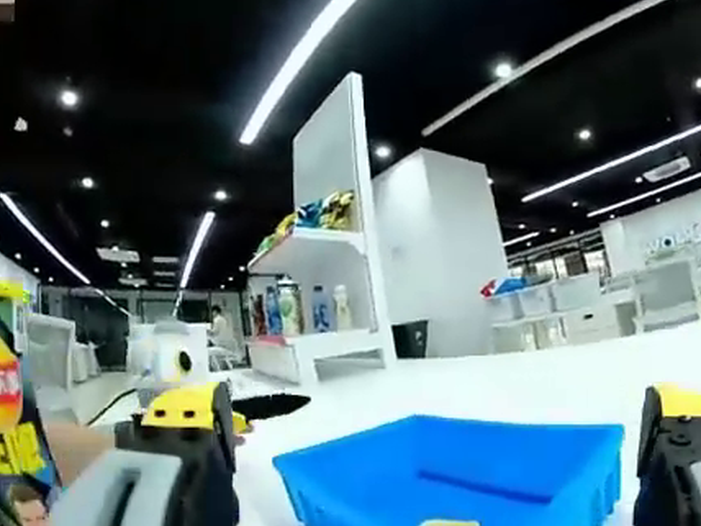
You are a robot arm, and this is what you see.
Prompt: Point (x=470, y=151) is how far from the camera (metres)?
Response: About 3.899 metres.

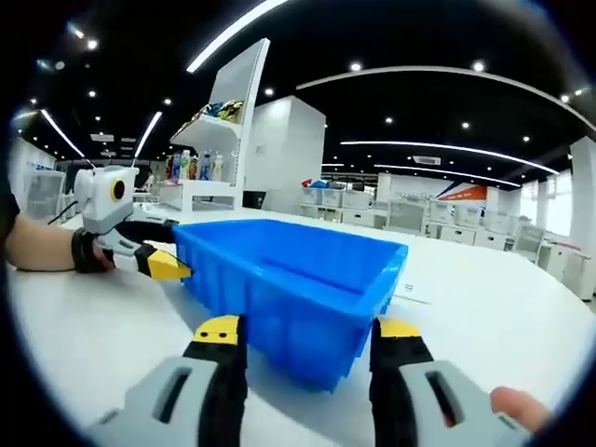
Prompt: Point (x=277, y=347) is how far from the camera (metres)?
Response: About 0.103 metres.

